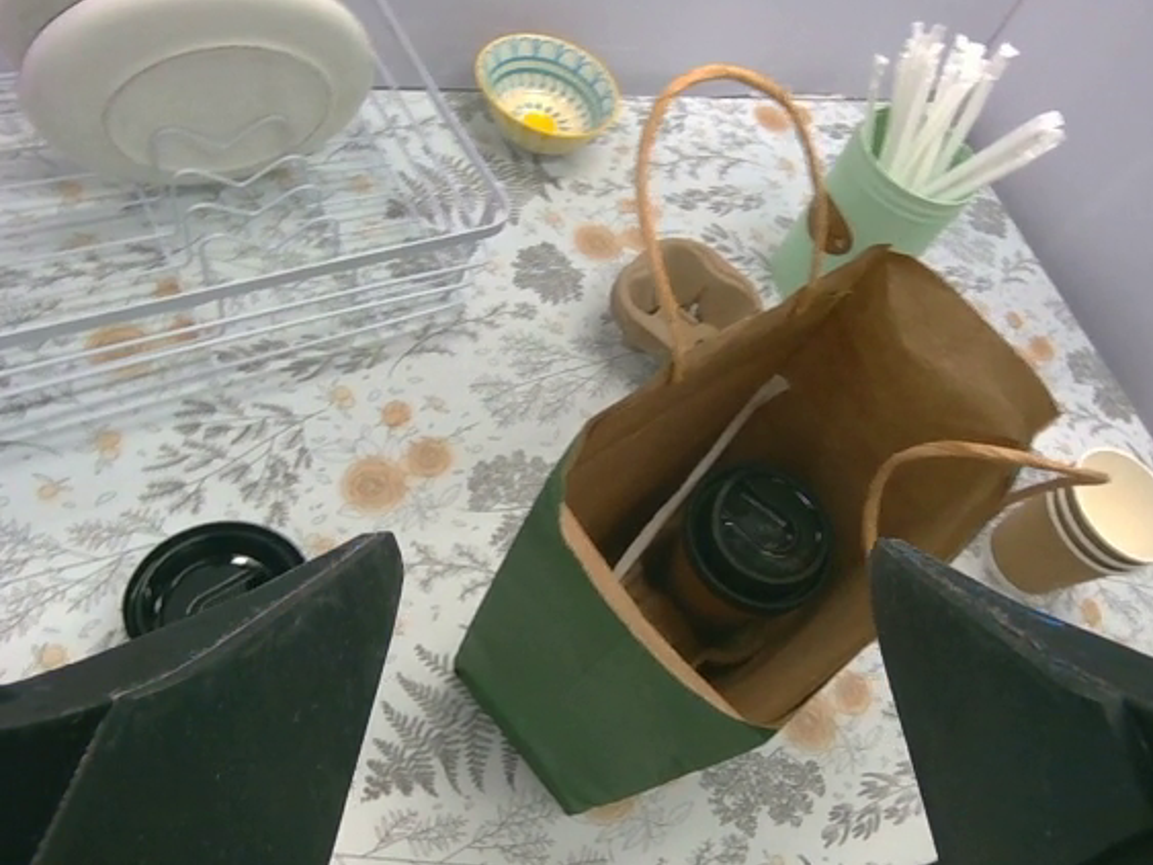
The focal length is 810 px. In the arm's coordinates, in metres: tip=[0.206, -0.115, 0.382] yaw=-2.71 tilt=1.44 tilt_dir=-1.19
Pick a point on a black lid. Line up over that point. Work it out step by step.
Black lid: pixel (216, 562)
Going straight down, the gripper lands at: (422, 813)
Gap right in the picture ≈ -0.132 m
Gap up in the picture ≈ 0.116 m
Picture right, in the arm's axes = (cos(yaw), sin(yaw)) = (cos(-2.71), sin(-2.71)) = (-0.908, -0.418)
Picture up, in the arm's axes = (-sin(yaw), cos(yaw)) = (0.418, -0.908)
Move = gap right · picture right + gap up · picture up = -0.132 · (-0.908, -0.418) + 0.116 · (0.418, -0.908) = (0.168, -0.050) m
Target = tip + move = (0.206, -0.115) + (0.168, -0.050) = (0.374, -0.165) m
Distance to move = √(0.168² + (-0.050)²) = 0.175 m
Lined up before moving (within 0.02 m)? 0.175 ≥ 0.02, so no
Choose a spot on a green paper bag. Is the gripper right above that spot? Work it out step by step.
Green paper bag: pixel (889, 363)
Going straight down, the gripper lands at: (422, 813)
Gap right in the picture ≈ 0.174 m
Gap up in the picture ≈ 0.184 m
Picture right, in the arm's axes = (cos(yaw), sin(yaw)) = (cos(-2.71), sin(-2.71)) = (-0.908, -0.418)
Picture up, in the arm's axes = (-sin(yaw), cos(yaw)) = (0.418, -0.908)
Move = gap right · picture right + gap up · picture up = 0.174 · (-0.908, -0.418) + 0.184 · (0.418, -0.908) = (-0.081, -0.240) m
Target = tip + move = (0.206, -0.115) + (-0.081, -0.240) = (0.125, -0.355) m
Distance to move = √((-0.081)² + (-0.240)²) = 0.253 m
Lined up (within 0.02 m)? 0.253 ≥ 0.02, so no
